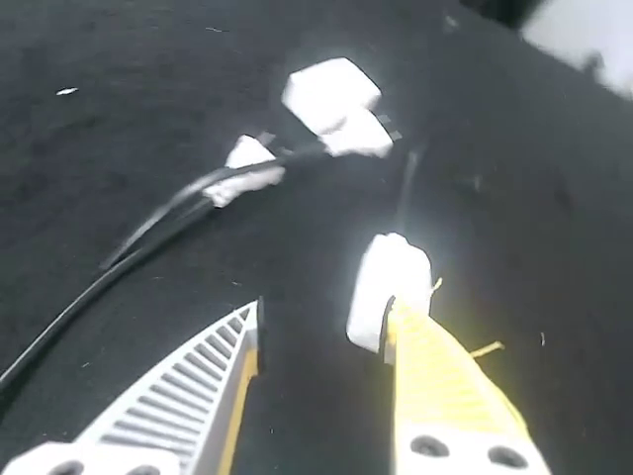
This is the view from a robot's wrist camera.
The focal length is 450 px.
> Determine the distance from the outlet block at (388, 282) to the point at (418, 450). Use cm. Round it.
11
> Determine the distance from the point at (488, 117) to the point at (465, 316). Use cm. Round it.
15
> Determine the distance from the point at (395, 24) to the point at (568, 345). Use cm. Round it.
23
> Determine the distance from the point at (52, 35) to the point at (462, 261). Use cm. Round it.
23
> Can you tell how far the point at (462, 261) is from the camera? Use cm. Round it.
24
